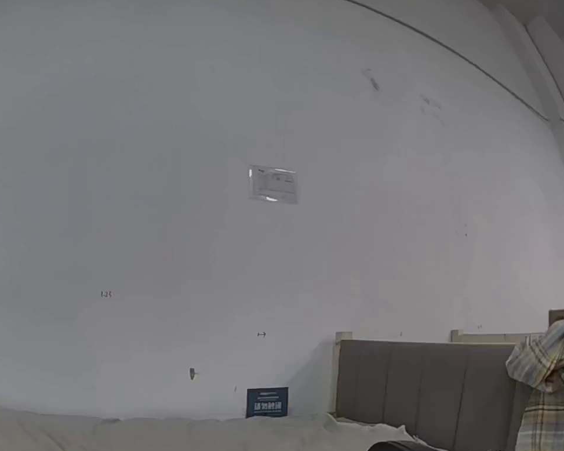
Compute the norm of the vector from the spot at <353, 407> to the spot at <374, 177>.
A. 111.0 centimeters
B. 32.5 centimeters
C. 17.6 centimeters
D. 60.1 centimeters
A

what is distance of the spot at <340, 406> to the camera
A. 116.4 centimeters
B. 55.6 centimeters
A

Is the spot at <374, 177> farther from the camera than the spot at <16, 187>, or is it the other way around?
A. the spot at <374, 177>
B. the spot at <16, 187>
A

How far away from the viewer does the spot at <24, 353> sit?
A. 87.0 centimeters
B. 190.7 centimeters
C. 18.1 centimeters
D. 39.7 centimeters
A

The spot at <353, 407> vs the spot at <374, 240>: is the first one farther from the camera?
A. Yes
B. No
B

